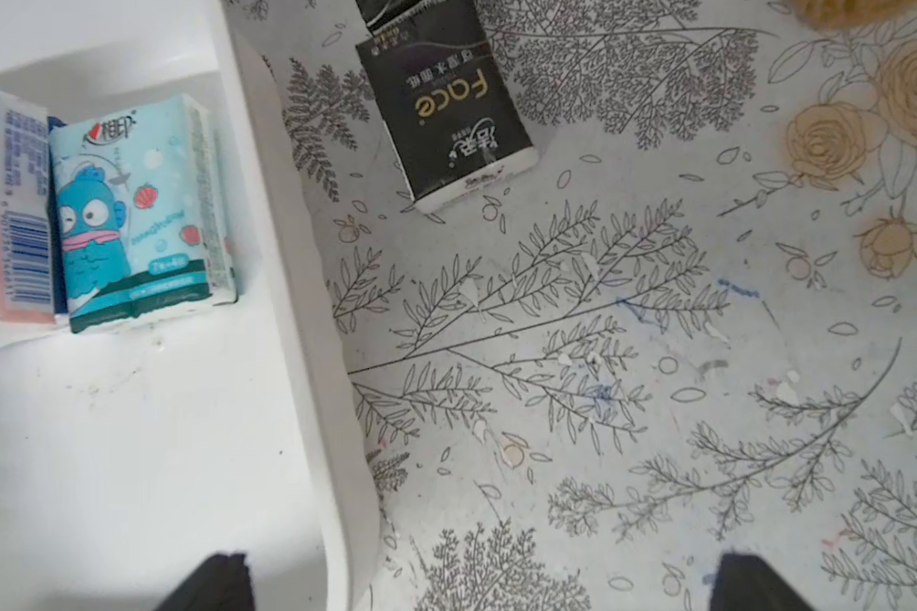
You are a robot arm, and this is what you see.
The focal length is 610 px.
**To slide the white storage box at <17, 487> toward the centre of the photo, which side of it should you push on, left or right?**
Left.

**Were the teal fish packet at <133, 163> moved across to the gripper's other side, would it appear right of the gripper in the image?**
Yes.

